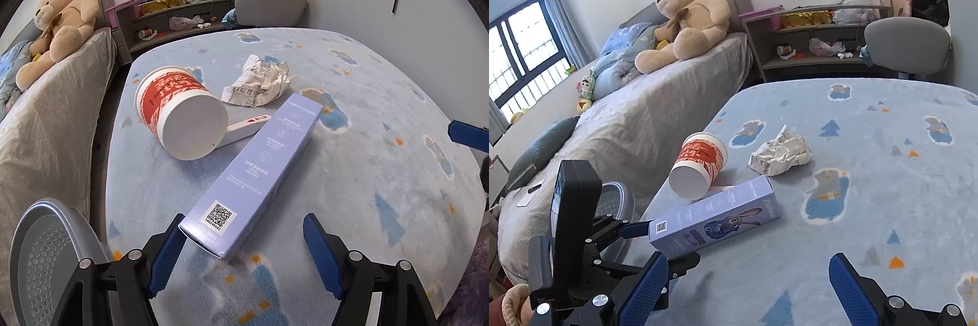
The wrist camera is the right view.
(1) Please report the distance between the lens and the box seen at 716,218. Reply in plain English.
Solution: From the look of it, the box seen at 716,218 is 23.6 cm from the camera.
(2) Is the box seen at 716,218 more than 4 cm in width?
Solution: Yes.
(3) Do you know how wide the cup seen at 699,164 is? Reply in plain English.
Solution: The width across the cup seen at 699,164 works out to 5.9 cm.
